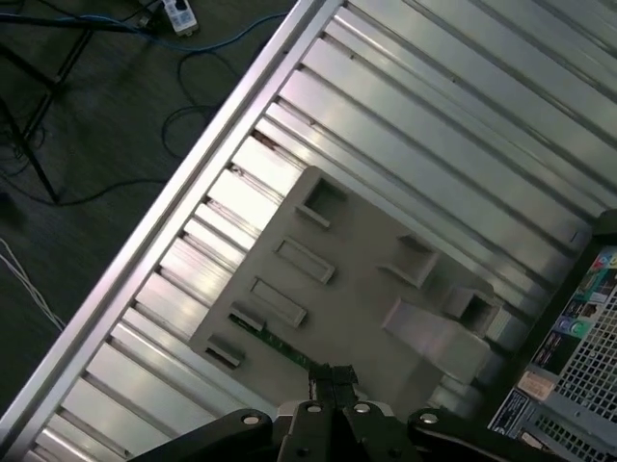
Prompt: For this image, determine the depth of the ribbed metal table at 464,105.
Response: about 37.5 cm

Prompt: What distance is the spot at 222,188 from the camera at?
Response: about 36.4 cm

Prompt: how far away is the grey holder plate at 357,251 from the camera in this shot
Response: about 35.8 cm

Prompt: what depth is the spot at 359,199 at
Response: about 36.1 cm

Prompt: Depth reading at the spot at 120,145?
Response: about 118.1 cm

Prompt: 15 cm — is the spot at 101,366 closer than that to the camera?
Response: nope

